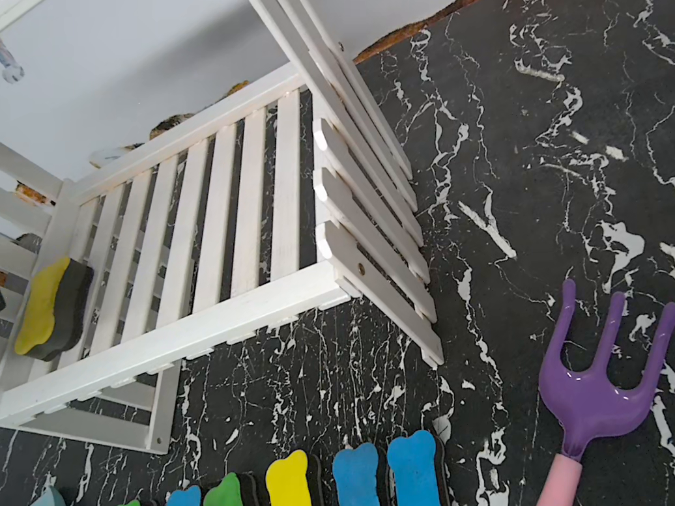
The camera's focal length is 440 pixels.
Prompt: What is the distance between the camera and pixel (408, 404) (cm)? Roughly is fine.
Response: roughly 33 centimetres

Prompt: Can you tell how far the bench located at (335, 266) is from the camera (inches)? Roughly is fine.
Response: roughly 9 inches

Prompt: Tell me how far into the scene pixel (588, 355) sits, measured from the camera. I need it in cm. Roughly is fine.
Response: roughly 27 centimetres

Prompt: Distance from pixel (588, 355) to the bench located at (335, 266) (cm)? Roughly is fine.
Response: roughly 19 centimetres

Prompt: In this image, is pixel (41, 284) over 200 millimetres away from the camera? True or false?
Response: true

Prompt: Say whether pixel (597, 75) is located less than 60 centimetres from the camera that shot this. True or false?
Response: true

